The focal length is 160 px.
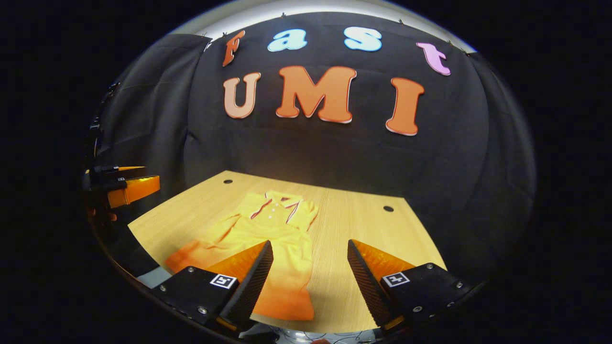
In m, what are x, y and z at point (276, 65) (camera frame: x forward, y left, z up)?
(0.554, 0.153, 0.617)

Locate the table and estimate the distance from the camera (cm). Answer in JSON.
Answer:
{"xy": [363, 225], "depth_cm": 47.5}

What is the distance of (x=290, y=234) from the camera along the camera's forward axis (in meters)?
0.406

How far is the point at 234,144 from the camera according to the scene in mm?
804

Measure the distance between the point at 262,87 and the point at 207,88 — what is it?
433 millimetres

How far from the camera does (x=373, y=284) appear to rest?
6.5cm

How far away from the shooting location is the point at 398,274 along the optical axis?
6.3cm

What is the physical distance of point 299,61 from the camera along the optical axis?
526 millimetres

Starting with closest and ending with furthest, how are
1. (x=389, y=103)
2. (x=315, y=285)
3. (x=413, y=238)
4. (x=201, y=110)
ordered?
(x=315, y=285), (x=413, y=238), (x=389, y=103), (x=201, y=110)

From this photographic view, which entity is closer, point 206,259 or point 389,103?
point 206,259

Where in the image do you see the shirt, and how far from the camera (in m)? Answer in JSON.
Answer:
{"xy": [277, 239], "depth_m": 0.379}

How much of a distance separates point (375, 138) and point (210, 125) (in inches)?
36.02

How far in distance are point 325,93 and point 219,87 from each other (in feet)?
2.107

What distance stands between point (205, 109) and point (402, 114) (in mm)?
1073

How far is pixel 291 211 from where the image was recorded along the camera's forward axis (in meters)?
0.526

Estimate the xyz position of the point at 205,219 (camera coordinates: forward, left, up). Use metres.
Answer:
(0.413, 0.341, -0.163)

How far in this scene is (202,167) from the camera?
0.834 meters

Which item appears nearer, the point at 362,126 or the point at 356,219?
the point at 356,219

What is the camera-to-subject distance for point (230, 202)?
1.796 feet
